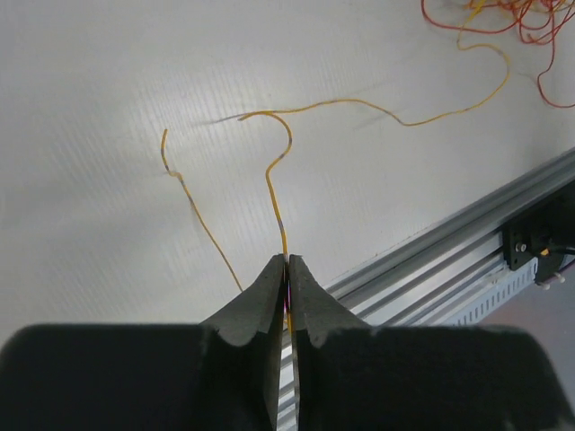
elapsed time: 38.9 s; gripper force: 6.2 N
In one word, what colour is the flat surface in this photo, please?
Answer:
White
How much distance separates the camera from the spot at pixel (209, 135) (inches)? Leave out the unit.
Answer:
10.1
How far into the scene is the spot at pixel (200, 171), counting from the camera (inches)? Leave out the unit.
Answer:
10.2
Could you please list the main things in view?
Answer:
Thin yellow and red wires, black gripper fingers, a metal rail
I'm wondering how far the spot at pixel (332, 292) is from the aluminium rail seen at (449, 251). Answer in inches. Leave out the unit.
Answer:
6.4
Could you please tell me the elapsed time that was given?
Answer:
The elapsed time given is 38.9 s.
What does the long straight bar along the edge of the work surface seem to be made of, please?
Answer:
Metal, likely aluminium
